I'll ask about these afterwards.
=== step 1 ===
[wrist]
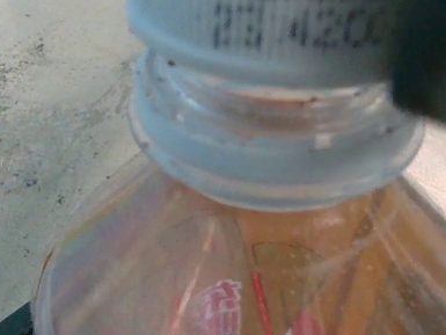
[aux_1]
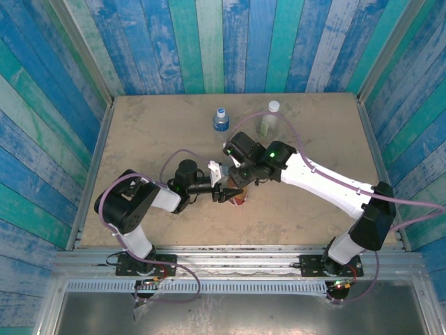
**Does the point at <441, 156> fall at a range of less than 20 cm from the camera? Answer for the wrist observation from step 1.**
No

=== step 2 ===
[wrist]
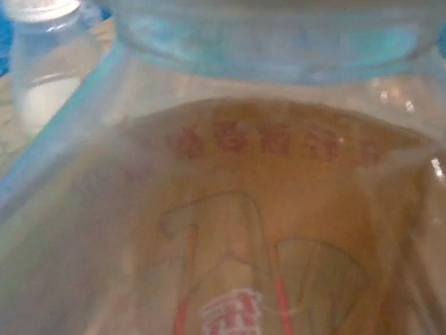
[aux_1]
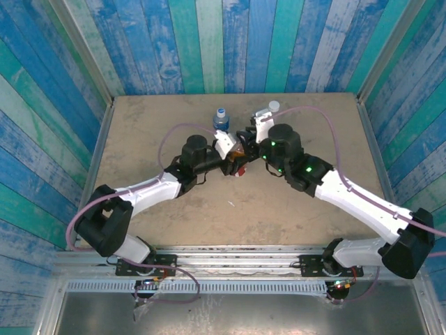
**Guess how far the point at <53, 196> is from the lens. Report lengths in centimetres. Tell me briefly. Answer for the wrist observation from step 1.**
Roughly 27.6 cm from the viewpoint.

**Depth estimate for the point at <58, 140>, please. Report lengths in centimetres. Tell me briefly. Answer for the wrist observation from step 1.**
Estimated at 31.9 cm.

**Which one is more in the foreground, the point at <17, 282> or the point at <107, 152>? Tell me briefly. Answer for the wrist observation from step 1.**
That's the point at <17, 282>.

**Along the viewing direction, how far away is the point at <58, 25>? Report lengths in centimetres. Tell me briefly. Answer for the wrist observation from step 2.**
I'd say 24.9 cm.

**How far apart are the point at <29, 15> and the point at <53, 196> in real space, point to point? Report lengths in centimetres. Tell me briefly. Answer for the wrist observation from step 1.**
~29.6 cm

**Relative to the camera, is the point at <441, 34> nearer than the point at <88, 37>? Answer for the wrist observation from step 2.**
No

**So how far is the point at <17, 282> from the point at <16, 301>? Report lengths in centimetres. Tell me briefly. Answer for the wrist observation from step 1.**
Best guess: 1.1 cm.

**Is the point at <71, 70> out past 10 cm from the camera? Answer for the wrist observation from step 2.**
Yes

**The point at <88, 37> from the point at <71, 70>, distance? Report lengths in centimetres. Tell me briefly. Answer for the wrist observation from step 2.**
Roughly 2.3 cm in a straight line.

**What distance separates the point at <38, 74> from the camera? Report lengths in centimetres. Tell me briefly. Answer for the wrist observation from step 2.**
It's 26.3 cm away.

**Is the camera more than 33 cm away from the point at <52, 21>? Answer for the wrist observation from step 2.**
No

